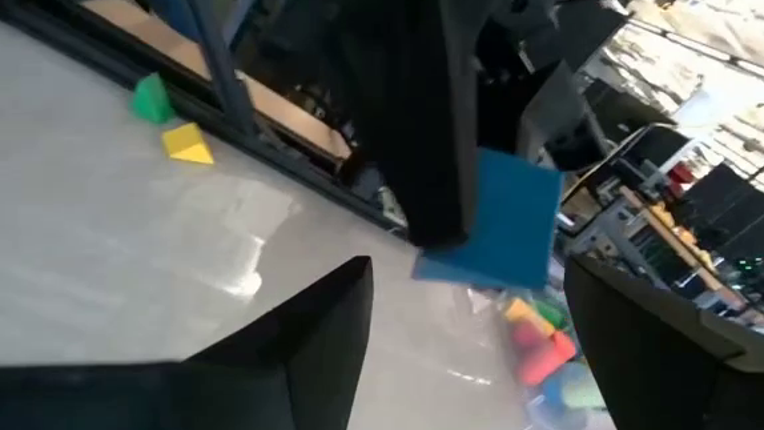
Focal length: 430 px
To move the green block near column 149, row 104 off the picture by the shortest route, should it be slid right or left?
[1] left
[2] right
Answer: [1] left
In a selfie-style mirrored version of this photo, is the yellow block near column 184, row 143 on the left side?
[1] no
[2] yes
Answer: [1] no
